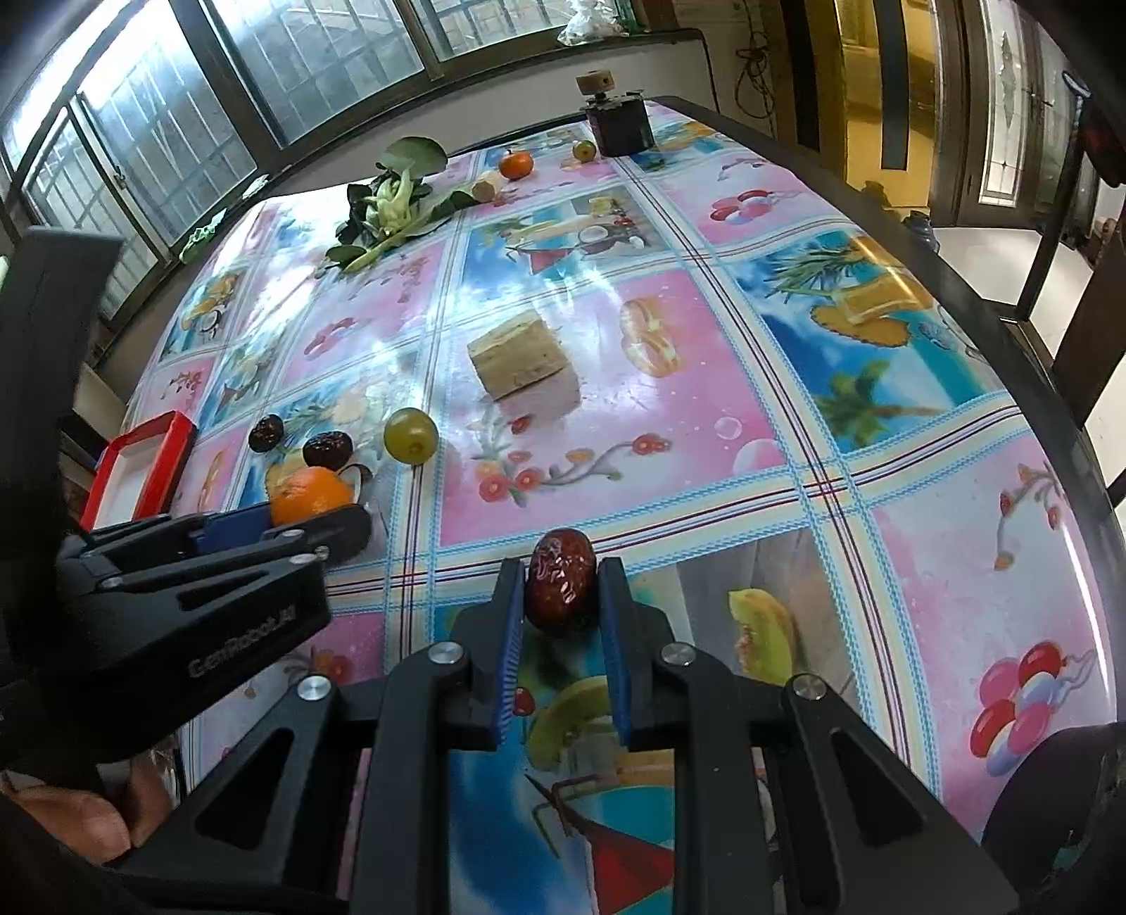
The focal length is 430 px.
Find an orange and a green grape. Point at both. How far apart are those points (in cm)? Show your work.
Orange: at (307, 493), depth ≈ 14.8 cm
Green grape: at (408, 433), depth ≈ 16.8 cm
Offset in the image plane ≈ 4.4 cm
Depth offset = 16.8 − 14.8 = 2.0 cm
Total distance = √(offset in the image plane² + depth offset²) = √(4.4² + 2.0²) = 4.8 cm
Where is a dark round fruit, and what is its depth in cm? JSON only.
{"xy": [267, 430], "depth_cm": 21.9}
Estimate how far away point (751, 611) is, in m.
0.11
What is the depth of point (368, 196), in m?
0.37
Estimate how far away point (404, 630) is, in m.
0.14
